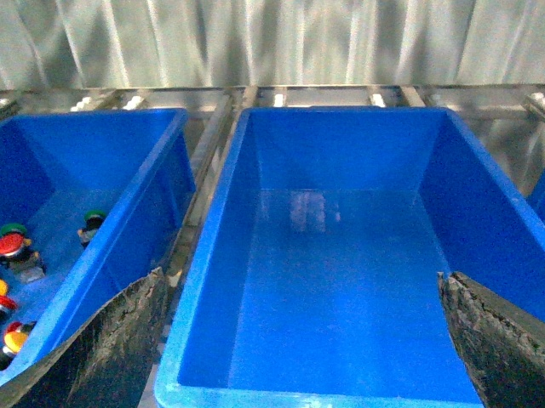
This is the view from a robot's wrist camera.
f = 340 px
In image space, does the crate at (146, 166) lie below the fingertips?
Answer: no
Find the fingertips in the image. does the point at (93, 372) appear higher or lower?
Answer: lower
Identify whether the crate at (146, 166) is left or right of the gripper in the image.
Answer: left
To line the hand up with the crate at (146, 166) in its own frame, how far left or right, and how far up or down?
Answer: left by 19.3 cm, down by 12.4 cm
